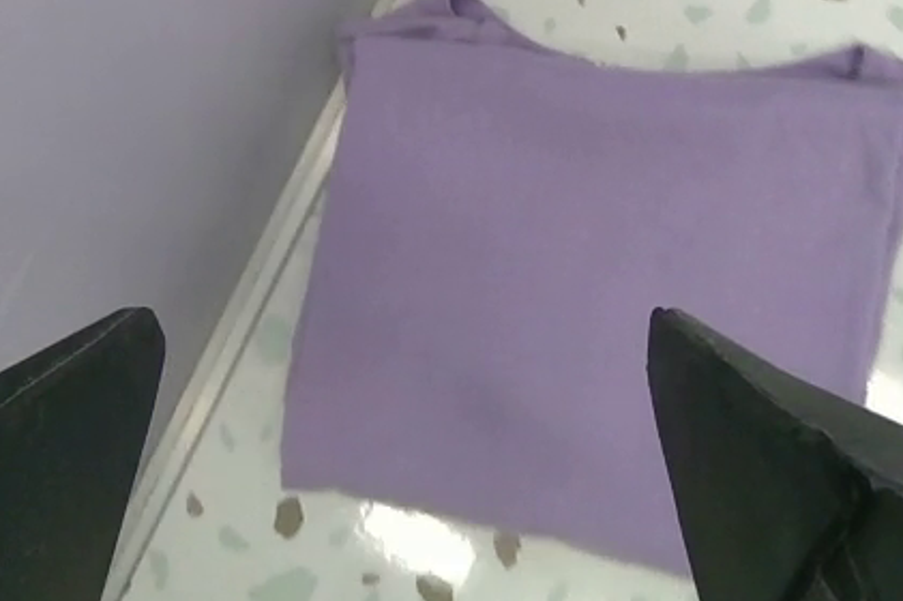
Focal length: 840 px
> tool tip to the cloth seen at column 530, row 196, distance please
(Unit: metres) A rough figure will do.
0.25 m
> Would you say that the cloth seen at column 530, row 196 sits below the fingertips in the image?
no
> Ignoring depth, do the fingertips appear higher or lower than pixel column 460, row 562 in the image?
higher
